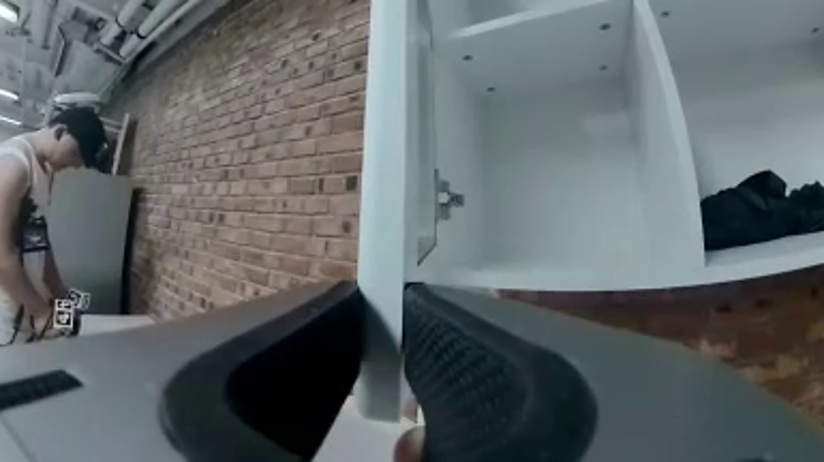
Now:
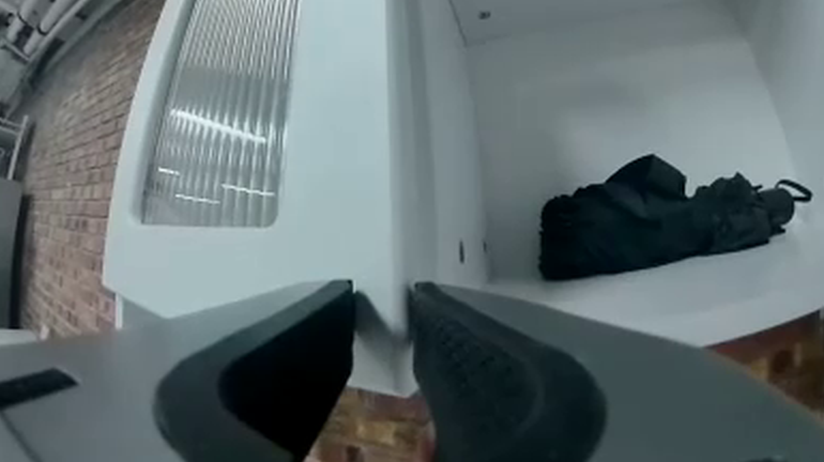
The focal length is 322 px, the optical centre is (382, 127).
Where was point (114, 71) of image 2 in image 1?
[236, 75]
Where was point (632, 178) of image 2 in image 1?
[755, 185]
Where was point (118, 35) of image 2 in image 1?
[231, 39]
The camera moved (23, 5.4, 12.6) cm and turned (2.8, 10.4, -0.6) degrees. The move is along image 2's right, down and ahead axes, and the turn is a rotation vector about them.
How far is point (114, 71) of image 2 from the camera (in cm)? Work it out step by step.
Same point in image 1: (236, 75)
Lens distortion: too large to triangulate
Estimated depth ~ 112.3 cm
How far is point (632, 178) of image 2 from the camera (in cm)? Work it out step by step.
Same point in image 1: (755, 185)
Lens distortion: too large to triangulate
Estimated depth ~ 23.9 cm
